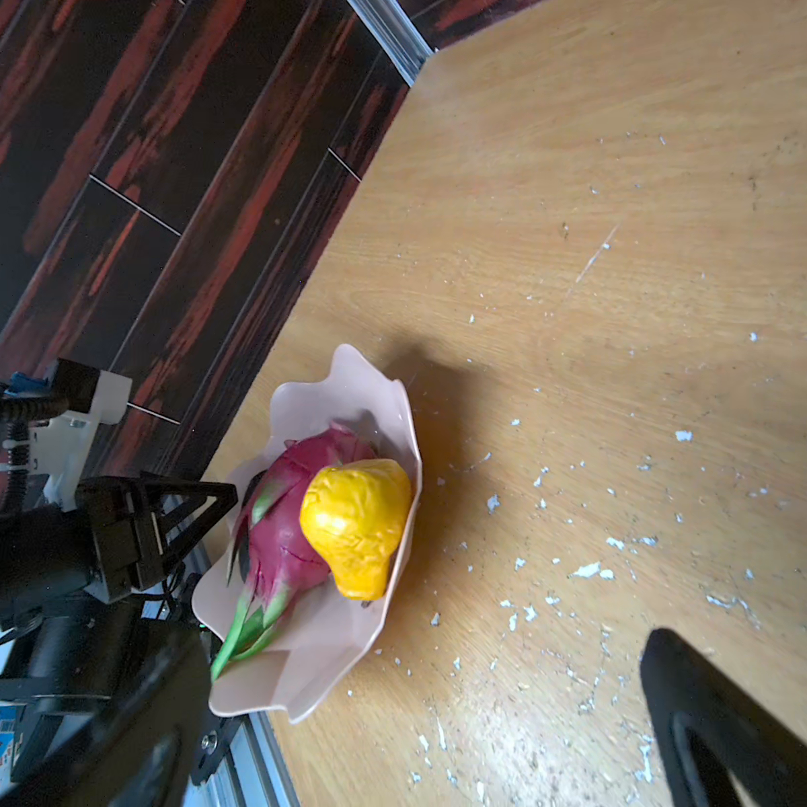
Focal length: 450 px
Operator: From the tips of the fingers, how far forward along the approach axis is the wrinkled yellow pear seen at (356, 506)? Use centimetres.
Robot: around 14.1 cm
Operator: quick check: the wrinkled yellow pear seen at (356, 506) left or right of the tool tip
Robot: left
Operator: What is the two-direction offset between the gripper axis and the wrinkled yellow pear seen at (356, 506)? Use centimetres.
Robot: left 3.7 cm, down 7.5 cm
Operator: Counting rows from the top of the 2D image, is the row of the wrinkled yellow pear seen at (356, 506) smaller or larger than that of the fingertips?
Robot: smaller
